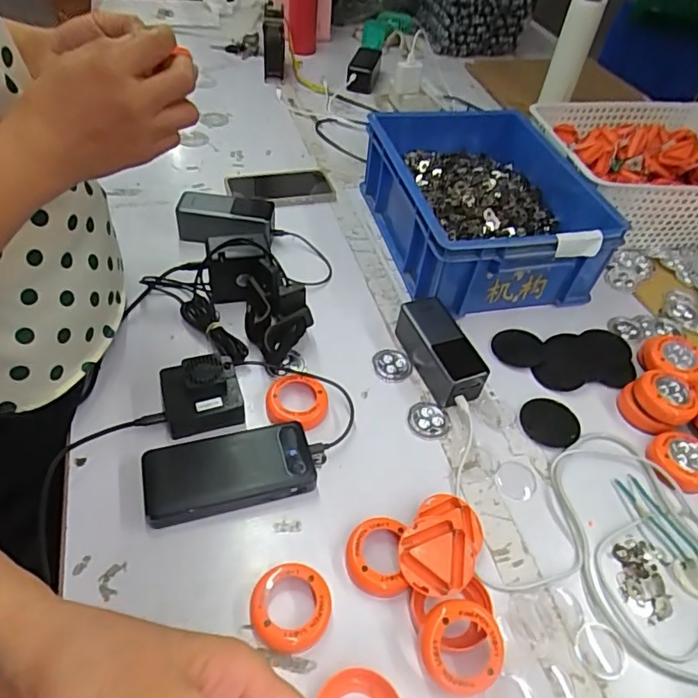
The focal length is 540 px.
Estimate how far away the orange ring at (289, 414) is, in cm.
59.0
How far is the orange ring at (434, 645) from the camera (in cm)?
42.9
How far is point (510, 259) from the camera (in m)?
0.738
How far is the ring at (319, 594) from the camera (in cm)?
44.8
